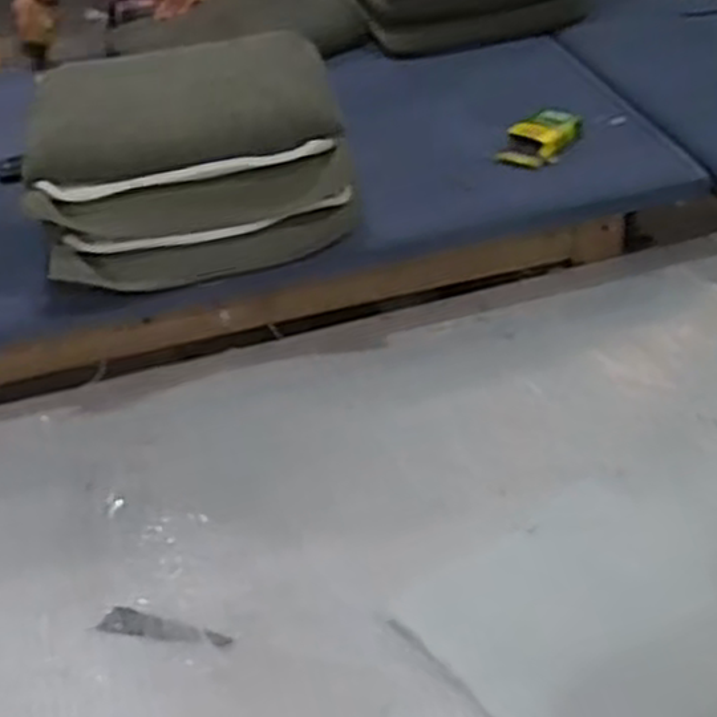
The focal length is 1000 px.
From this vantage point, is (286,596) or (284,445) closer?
(286,596)

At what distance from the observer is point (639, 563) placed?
41.62 inches

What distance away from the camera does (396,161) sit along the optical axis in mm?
1864

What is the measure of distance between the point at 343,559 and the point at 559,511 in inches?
10.44

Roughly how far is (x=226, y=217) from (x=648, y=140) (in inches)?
27.07

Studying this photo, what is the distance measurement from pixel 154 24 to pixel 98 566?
1.31m

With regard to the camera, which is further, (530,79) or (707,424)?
(530,79)

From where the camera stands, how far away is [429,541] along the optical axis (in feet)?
3.90

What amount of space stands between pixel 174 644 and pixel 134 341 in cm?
58.9

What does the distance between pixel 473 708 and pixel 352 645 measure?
0.499 feet

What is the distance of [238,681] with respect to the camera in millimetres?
1036

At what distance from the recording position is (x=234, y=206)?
1.38 metres

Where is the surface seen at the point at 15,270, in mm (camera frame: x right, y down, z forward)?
(-487, -124, 1435)

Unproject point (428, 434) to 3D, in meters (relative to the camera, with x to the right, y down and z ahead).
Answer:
(0.095, 0.104, 1.350)

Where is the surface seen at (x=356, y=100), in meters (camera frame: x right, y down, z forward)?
(-0.003, -0.506, 1.987)

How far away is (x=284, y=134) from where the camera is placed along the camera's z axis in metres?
1.34

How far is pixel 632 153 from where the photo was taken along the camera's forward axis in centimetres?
157.0

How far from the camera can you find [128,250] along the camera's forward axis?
1363mm

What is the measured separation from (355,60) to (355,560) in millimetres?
1237

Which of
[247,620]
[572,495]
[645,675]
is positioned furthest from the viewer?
[572,495]

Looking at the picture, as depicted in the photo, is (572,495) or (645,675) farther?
(572,495)

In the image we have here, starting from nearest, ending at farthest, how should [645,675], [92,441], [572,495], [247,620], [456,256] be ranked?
[645,675] → [247,620] → [572,495] → [92,441] → [456,256]

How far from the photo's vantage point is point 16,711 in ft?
3.40
